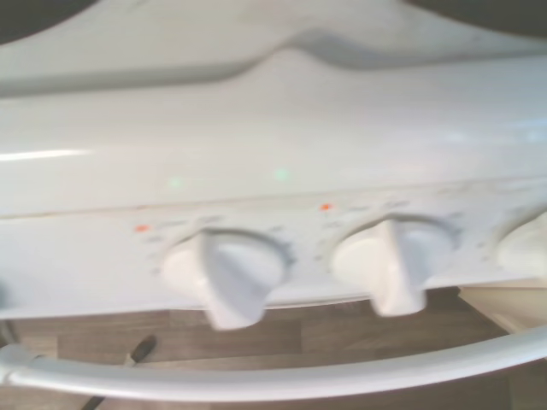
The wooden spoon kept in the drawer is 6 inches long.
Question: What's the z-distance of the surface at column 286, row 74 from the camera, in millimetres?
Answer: Roughly 158 mm from the viewpoint.

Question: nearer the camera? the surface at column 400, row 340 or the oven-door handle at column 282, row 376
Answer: The oven-door handle at column 282, row 376, by the look of it.

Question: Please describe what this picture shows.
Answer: The picture shows a slightly blurry, downward view of the front of a white stove, with white control knobs, small red marks on the panel, a curved handle, and a brownish-grey floor below.

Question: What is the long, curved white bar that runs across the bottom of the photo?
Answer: It appears to be the handle of an oven door.

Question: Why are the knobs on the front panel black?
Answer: The knobs on the front panel are not black; they are white.

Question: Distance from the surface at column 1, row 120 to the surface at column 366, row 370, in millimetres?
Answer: roughly 222 mm

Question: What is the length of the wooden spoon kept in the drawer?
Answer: The wooden spoon kept in the drawer is 6 inches long.

